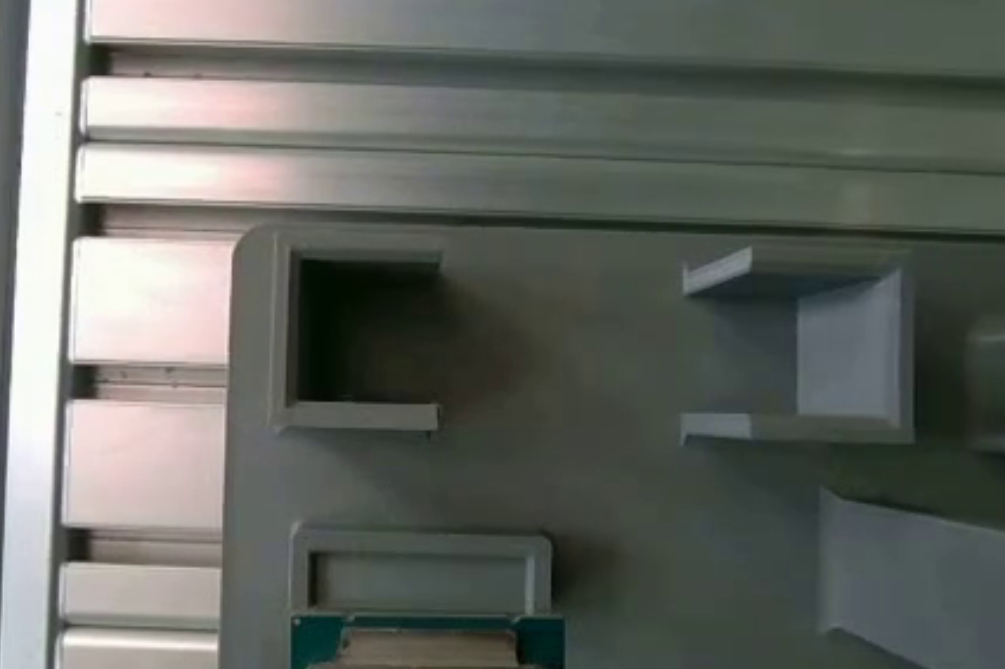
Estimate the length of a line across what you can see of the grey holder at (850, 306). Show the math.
Physical span: about 3.8 cm
Edge pixels: (796, 247), (796, 440)
Apparent span = 440 - 247 = 193 px
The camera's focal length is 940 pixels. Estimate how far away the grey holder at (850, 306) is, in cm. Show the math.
Distance = focal length * physical span / apparent span = 940 * 3.8 / 193 = 18.5 cm
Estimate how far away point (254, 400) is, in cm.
22.3
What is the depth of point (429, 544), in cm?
21.0
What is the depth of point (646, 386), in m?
0.222
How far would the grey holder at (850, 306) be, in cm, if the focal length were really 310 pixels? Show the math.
Distance = focal length * physical span / apparent span = 310 * 3.8 / 193 = 6.1 cm
